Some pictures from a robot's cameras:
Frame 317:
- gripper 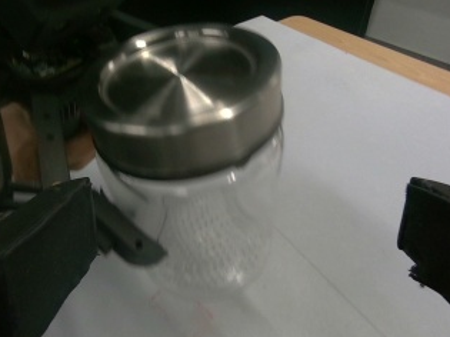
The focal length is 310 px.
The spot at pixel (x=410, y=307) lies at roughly 22 centimeters from the camera.
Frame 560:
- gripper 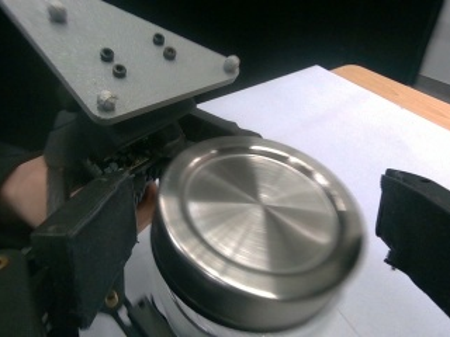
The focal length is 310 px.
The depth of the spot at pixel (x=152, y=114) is 12 centimeters.
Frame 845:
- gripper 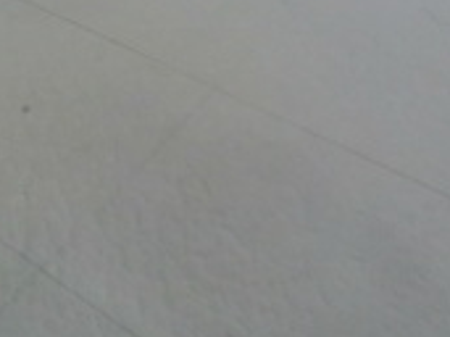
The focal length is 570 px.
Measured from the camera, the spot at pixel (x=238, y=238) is 18 centimeters away.
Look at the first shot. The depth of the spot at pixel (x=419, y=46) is 160 centimeters.
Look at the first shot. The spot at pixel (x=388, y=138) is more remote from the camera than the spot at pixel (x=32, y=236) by 29 centimeters.
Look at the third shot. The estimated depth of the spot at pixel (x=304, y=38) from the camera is 24 centimeters.
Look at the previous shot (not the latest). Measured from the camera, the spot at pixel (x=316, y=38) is 117 centimeters away.
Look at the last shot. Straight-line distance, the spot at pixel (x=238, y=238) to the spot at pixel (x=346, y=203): 4 centimeters.
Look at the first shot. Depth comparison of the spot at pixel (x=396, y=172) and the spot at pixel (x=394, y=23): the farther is the spot at pixel (x=394, y=23).
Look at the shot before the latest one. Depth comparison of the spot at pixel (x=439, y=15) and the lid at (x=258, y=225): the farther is the spot at pixel (x=439, y=15).
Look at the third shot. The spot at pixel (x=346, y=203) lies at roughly 19 centimeters from the camera.
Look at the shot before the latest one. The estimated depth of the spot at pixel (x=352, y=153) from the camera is 40 centimeters.
